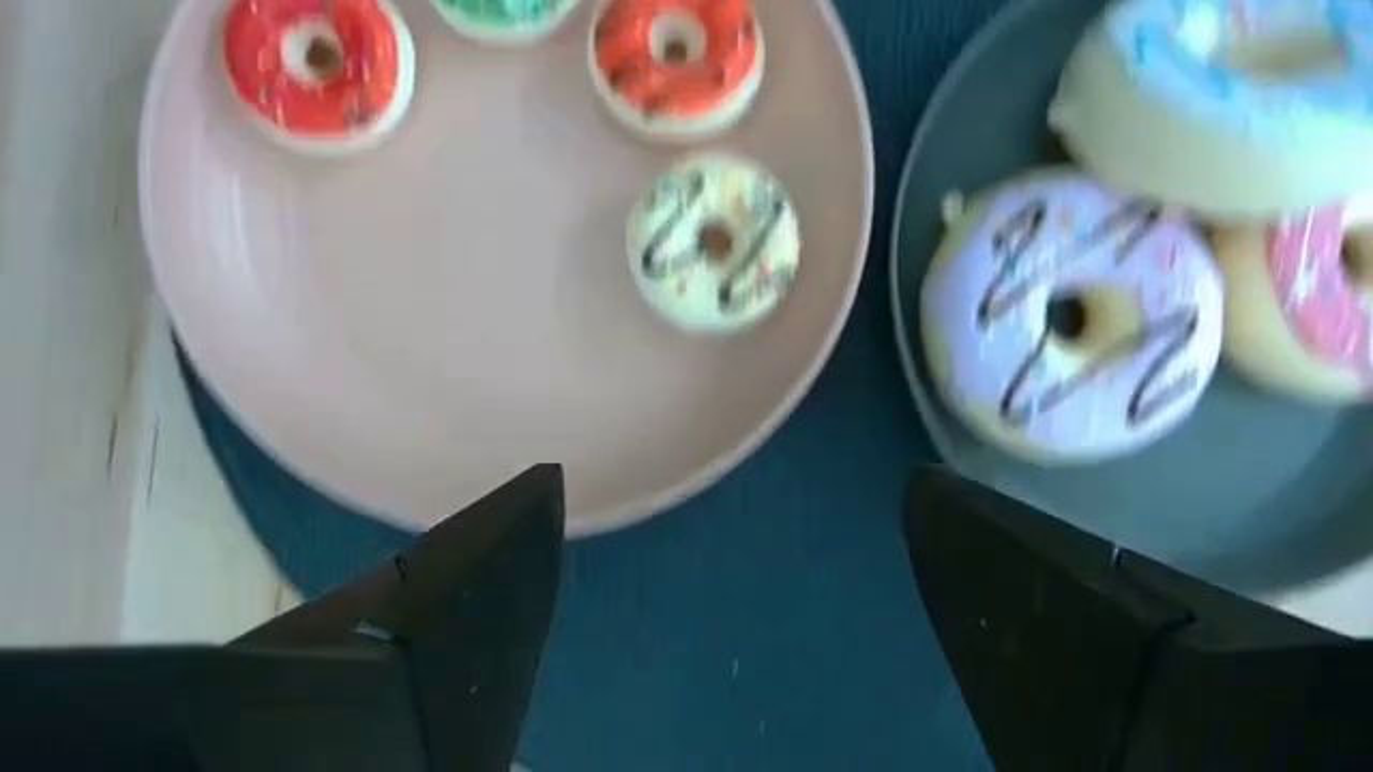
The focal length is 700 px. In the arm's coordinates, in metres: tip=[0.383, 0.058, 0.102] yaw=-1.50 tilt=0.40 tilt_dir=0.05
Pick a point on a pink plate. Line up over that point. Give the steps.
Pink plate: at (432, 346)
Spot straight below the gripper: (721, 467)
Error right in the image: about -0.086 m
Error up in the image: about 0.035 m
Image right, in the arm's axes = (cos(yaw), sin(yaw)) = (cos(-1.50), sin(-1.50)) = (0.071, -0.997)
Image up, in the arm's axes = (-sin(yaw), cos(yaw)) = (0.997, 0.071)
Move = error right * image right + error up * image up = -0.086 * (0.071, -0.997) + 0.035 * (0.997, 0.071) = (0.029, 0.088) m
New position = tip + move = (0.383, 0.058) + (0.029, 0.088) = (0.412, 0.146) m
Length of the move = sqrt(0.029^2 + 0.088^2) = 0.093 m
Lined up already (within 0.02 m)? 0.093 >= 0.02, so no
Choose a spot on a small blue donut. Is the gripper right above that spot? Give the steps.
Small blue donut: at (1174, 35)
Spot straight below the gripper: (721, 467)
Error right in the image: about 0.118 m
Error up in the image: about 0.114 m
Image right, in the arm's axes = (cos(yaw), sin(yaw)) = (cos(-1.50), sin(-1.50)) = (0.071, -0.997)
Image up, in the arm's axes = (-sin(yaw), cos(yaw)) = (0.997, 0.071)
Move = error right * image right + error up * image up = 0.118 * (0.071, -0.997) + 0.114 * (0.997, 0.071) = (0.122, -0.110) m
New position = tip + move = (0.383, 0.058) + (0.122, -0.110) = (0.505, -0.052) m
Length of the move = sqrt(0.122^2 + (-0.110)^2) = 0.164 m
Lined up (within 0.02 m)? 0.164 >= 0.02, so no
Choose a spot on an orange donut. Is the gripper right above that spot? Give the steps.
Orange donut: at (674, 46)
Spot straight below the gripper: (721, 467)
Error right in the image: about -0.013 m
Error up in the image: about 0.117 m
Image right, in the arm's axes = (cos(yaw), sin(yaw)) = (cos(-1.50), sin(-1.50)) = (0.071, -0.997)
Image up, in the arm's axes = (-sin(yaw), cos(yaw)) = (0.997, 0.071)
Move = error right * image right + error up * image up = -0.013 * (0.071, -0.997) + 0.117 * (0.997, 0.071) = (0.116, 0.021) m
New position = tip + move = (0.383, 0.058) + (0.116, 0.021) = (0.499, 0.079) m
Length of the move = sqrt(0.116^2 + 0.021^2) = 0.118 m
Lined up (within 0.02 m)? 0.118 >= 0.02, so no
